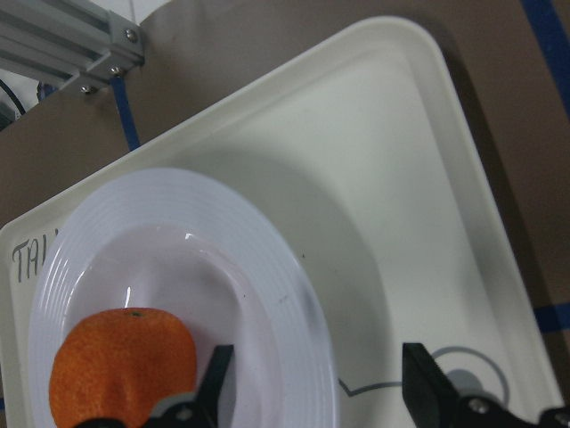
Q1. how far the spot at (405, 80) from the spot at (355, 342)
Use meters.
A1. 0.129

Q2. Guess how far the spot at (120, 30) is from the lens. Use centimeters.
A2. 26.6

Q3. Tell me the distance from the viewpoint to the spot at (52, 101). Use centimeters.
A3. 33.6

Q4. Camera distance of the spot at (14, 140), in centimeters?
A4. 36.2

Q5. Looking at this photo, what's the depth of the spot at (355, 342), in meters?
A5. 0.202

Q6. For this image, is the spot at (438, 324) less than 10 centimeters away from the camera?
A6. No

